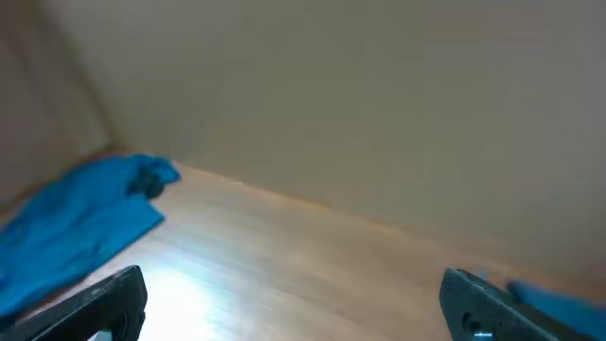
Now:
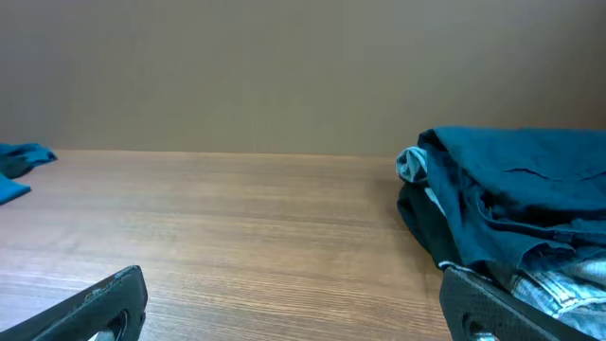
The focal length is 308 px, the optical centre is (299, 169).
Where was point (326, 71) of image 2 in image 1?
[422, 171]
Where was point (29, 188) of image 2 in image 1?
[163, 218]
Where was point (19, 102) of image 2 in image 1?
[154, 126]
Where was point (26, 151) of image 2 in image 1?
[160, 166]
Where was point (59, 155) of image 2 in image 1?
[182, 174]
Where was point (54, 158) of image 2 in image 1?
[179, 178]
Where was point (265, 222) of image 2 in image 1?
[338, 318]
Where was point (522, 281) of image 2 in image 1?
out of view
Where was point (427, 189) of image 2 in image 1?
out of view
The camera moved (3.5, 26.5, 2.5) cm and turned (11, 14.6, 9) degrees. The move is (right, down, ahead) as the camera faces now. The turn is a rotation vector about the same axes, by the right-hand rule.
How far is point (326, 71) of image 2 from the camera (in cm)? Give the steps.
Same point in image 1: (422, 171)
Lens distortion: small
Corrected for the turn = (422, 171) rotated by (-11, -14.6, -9) degrees = (342, 216)
Shift in y = 216 - 71 = 145 px
Pixels from centre = 216 - 169 = 47 px
Depth = (focal length * move down - pixels from centre * move ahead) / shift = (308 * 26.5 - 47 * 2.5) / 145 = (8162 - 117.5) / 145 = 8044.5 / 145 = 55.5 cm
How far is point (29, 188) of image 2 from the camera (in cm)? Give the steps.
Same point in image 1: (163, 218)
Lens distortion: small
Corrected for the turn = (163, 218) rotated by (-11, -14.6, -9) degrees = (59, 329)
Shift in y = 329 - 188 = 141 px
Pixels from centre = 329 - 169 = 160 px
Depth = (focal length * move down - pixels from centre * move ahead) / shift = (308 * 26.5 - 160 * 2.5) / 141 = (8162 - 400) / 141 = 7762 / 141 = 55.0 cm
